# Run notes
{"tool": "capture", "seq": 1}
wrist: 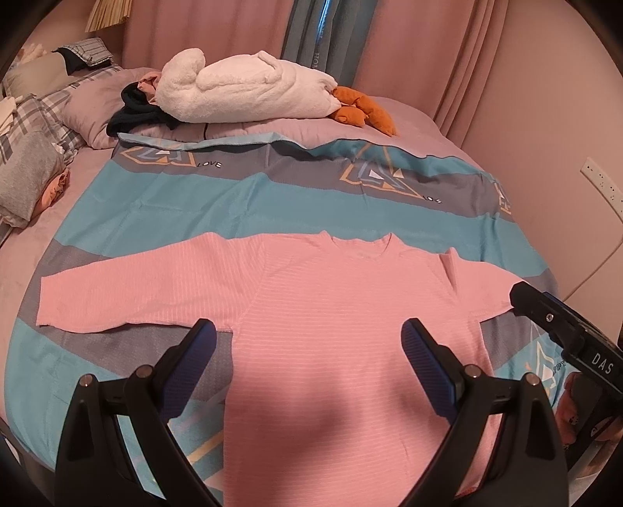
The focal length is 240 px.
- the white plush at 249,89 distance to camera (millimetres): 460
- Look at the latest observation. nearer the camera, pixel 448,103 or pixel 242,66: pixel 242,66
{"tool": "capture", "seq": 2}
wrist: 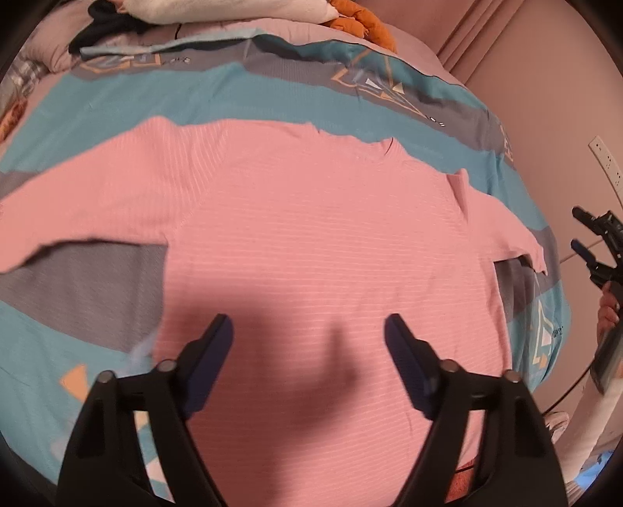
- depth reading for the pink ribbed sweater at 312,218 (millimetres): 210
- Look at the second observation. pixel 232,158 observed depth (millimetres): 211
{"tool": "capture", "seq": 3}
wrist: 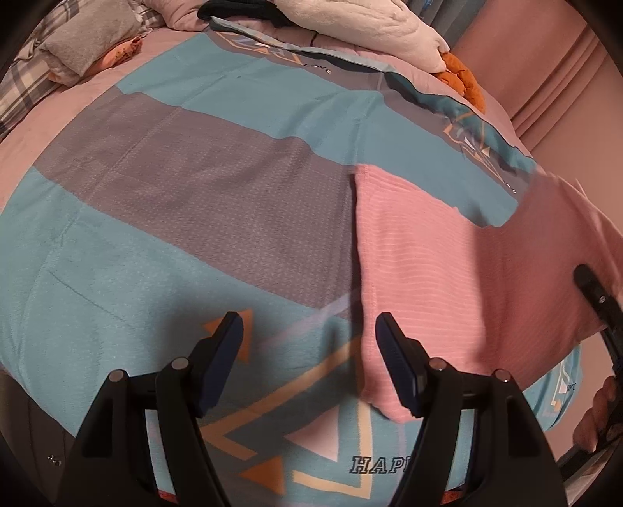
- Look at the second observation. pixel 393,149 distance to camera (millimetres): 299
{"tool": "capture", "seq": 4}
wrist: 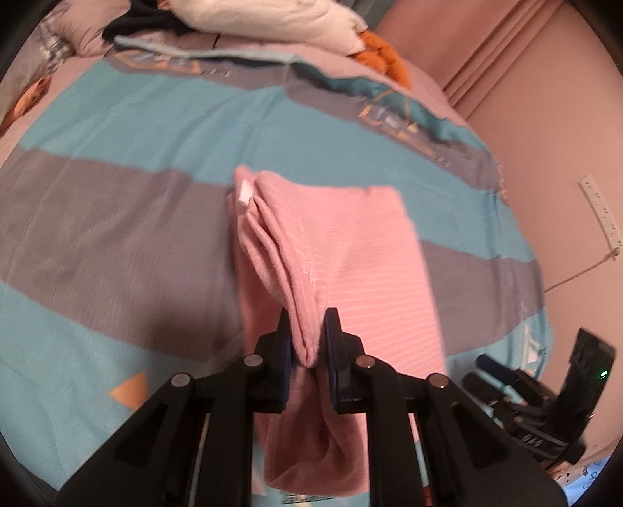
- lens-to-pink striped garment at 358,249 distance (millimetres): 185
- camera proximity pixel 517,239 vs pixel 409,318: pixel 409,318
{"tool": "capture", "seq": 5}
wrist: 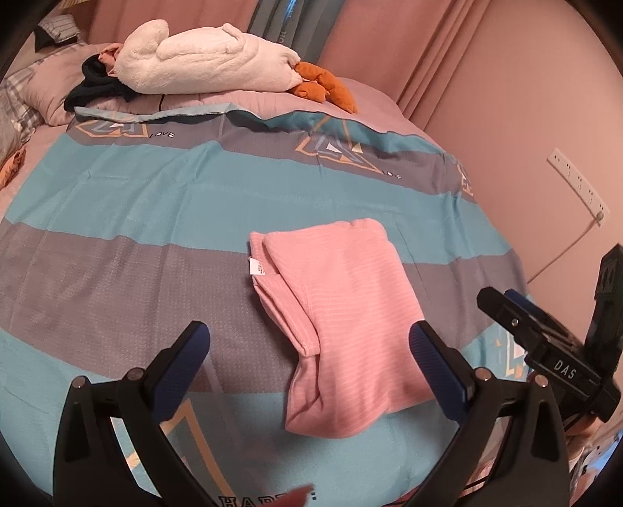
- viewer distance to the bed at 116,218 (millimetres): 240
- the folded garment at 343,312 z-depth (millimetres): 232
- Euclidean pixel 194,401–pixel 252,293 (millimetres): 131
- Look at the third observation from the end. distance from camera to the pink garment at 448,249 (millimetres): 227
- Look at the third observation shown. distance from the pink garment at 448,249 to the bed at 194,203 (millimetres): 249
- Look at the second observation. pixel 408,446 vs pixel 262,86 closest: pixel 408,446
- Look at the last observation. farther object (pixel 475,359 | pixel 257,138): pixel 257,138
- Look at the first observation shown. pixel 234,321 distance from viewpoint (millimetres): 262
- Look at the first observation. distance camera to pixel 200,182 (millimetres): 437
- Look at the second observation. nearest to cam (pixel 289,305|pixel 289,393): pixel 289,393
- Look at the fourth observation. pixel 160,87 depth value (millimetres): 258
